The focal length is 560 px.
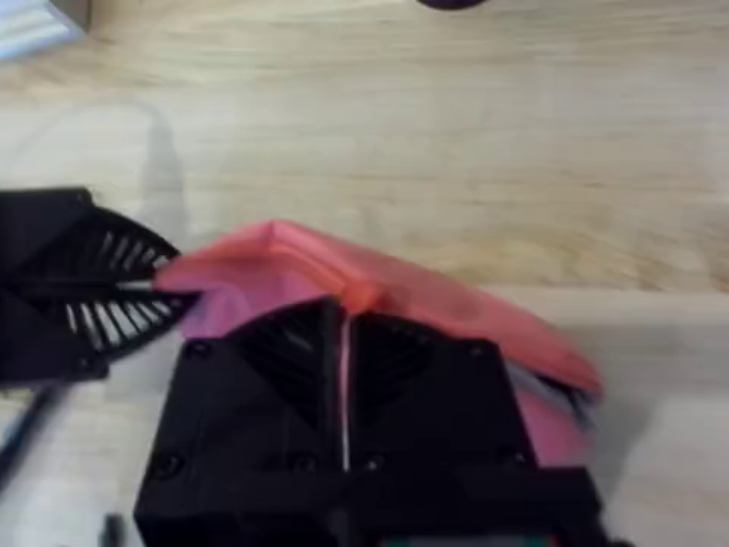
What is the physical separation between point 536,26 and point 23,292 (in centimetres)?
31.4

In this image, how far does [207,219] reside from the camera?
0.361 metres

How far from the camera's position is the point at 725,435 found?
27.3 centimetres

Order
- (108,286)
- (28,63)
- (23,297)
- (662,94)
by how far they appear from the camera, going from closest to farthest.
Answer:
(23,297)
(108,286)
(662,94)
(28,63)

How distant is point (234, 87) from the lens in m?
0.378

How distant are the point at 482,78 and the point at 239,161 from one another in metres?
0.163

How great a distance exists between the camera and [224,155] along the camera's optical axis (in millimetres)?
368

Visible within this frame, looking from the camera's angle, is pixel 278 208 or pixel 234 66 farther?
pixel 234 66

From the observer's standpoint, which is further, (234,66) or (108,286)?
(234,66)

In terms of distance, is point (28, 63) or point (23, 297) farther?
point (28, 63)

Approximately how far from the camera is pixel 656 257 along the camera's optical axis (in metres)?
0.296

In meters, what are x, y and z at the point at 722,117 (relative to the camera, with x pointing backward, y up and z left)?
(-0.304, 0.083, -0.189)

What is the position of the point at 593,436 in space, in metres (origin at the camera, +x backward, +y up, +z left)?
(-0.284, -0.081, -0.113)

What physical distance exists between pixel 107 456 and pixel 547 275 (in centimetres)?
28.7

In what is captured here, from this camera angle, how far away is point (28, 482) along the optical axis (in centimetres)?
35.1

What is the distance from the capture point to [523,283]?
1.011ft

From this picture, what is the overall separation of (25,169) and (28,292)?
0.224 m

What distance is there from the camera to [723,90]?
0.307 meters

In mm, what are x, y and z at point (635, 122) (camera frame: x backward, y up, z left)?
(-313, 83, -149)

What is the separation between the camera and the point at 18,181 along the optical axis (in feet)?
1.327

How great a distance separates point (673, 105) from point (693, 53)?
32 mm

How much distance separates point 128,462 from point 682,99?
384 mm

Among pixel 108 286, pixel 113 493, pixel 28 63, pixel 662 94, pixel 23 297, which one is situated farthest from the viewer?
pixel 28 63
